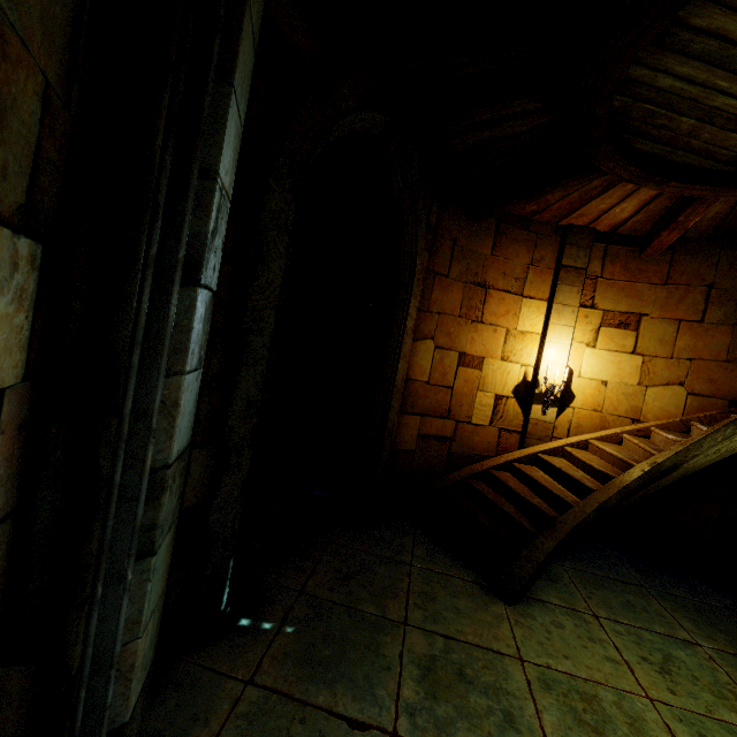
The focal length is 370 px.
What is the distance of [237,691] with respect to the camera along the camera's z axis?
8.84ft

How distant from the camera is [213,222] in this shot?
1.48 m

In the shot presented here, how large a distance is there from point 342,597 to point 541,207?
6.74 metres

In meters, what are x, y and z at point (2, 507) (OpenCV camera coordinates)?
(-1.07, 0.41, 1.08)

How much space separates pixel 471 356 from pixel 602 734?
5101 millimetres

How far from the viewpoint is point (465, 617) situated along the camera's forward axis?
13.0 feet

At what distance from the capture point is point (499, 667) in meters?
3.38

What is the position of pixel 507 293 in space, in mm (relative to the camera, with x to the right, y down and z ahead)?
(2642, -1436, 7016)

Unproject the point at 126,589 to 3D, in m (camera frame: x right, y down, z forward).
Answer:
(-0.94, 0.85, 1.43)

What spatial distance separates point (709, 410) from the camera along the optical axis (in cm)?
627

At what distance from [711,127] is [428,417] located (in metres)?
5.06

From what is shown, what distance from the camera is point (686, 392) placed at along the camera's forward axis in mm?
6457

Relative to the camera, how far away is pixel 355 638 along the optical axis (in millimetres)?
3396

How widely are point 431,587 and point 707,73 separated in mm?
5630

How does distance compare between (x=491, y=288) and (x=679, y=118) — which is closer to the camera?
(x=679, y=118)

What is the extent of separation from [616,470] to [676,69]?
4.63m

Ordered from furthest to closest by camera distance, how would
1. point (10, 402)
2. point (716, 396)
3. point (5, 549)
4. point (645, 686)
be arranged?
1. point (716, 396)
2. point (645, 686)
3. point (5, 549)
4. point (10, 402)

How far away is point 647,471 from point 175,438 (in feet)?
17.2

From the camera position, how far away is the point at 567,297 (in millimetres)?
6934

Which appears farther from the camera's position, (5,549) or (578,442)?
(578,442)

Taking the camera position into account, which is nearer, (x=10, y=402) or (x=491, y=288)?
(x=10, y=402)

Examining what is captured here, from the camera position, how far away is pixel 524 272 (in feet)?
23.1

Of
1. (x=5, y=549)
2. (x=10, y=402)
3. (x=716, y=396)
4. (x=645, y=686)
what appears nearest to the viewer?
(x=10, y=402)
